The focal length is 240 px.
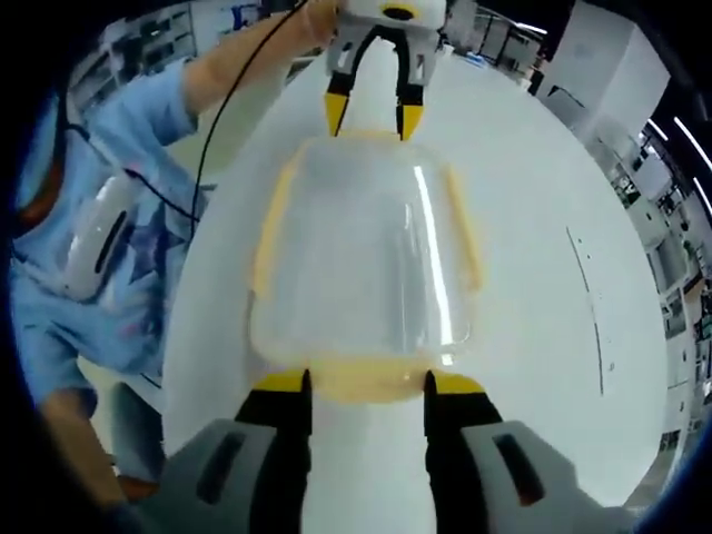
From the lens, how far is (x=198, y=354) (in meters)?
0.159

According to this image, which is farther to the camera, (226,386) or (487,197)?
(487,197)

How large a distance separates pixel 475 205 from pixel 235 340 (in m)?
0.308

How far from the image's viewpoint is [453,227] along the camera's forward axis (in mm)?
247

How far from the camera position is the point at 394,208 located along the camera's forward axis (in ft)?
0.792

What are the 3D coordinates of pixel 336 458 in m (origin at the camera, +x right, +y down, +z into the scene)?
(-0.026, 0.150, 0.139)

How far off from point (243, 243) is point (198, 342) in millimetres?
109

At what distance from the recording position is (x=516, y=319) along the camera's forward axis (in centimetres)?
20.8

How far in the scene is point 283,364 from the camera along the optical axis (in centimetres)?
16.8

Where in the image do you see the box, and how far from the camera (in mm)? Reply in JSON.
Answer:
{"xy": [362, 256], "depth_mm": 217}

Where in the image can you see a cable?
(213, 127)

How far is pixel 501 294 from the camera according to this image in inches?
8.64

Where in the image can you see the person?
(128,317)

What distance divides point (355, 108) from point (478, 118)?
291 millimetres

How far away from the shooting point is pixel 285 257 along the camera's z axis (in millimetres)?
207

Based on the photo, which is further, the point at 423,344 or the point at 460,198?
the point at 460,198

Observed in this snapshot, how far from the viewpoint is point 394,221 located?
23.6cm

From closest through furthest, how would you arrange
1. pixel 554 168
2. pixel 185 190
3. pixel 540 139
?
pixel 185 190
pixel 554 168
pixel 540 139

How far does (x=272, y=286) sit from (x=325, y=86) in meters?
0.484

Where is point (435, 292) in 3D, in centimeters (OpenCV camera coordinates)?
(6.1, 2.1, 21.1)
